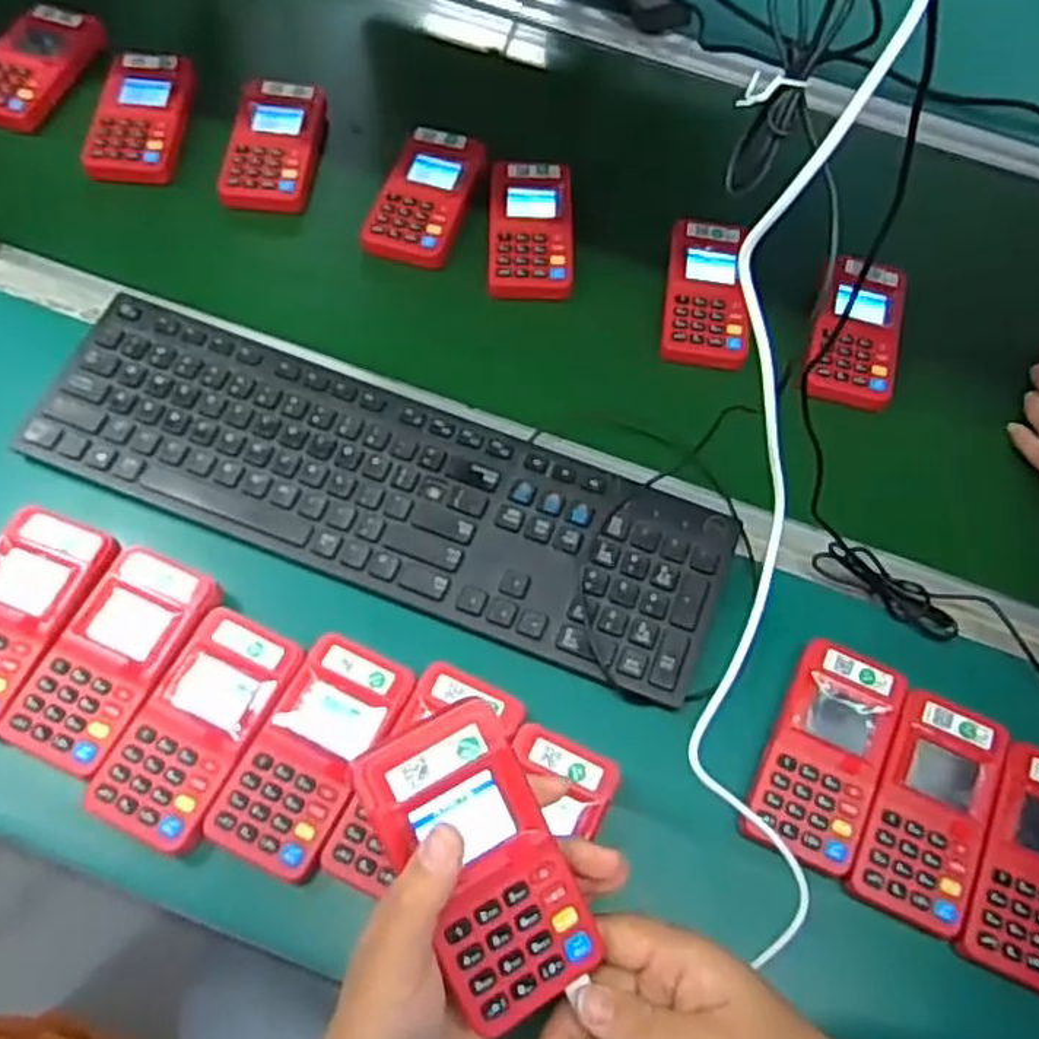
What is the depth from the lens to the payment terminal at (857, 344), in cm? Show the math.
Edges: (875, 263), (846, 406)
True span across the line of sight ≈ 10.7 cm
Span in the image = √((875 - 846)² + (406 - 263)²) = 146 px
Focal length ≈ 890 px
Distance from the camera = focal length × true span / span in the image = 890 × 10.7 / 146 = 65.2 cm
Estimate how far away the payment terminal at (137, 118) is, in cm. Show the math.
Edges: (157, 53), (122, 184)
True span across the line of sight ≈ 10.7 cm
Span in the image = √((157 - 122)² + (184 - 53)²) = 136 px
Distance from the camera = focal length × true span / span in the image = 890 × 10.7 / 136 = 70.0 cm
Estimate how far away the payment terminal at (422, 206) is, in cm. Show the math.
Edges: (450, 132), (396, 262)
True span across the line of sight ≈ 10.6 cm
Span in the image = √((450 - 396)² + (262 - 132)²) = 141 px
Distance from the camera = focal length × true span / span in the image = 890 × 10.6 / 141 = 66.9 cm
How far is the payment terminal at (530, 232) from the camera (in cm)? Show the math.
Edges: (533, 162), (530, 300)
True span across the line of sight ≈ 10.5 cm
Span in the image = √((533 - 530)² + (300 - 162)²) = 138 px
Distance from the camera = focal length × true span / span in the image = 890 × 10.5 / 138 = 67.7 cm
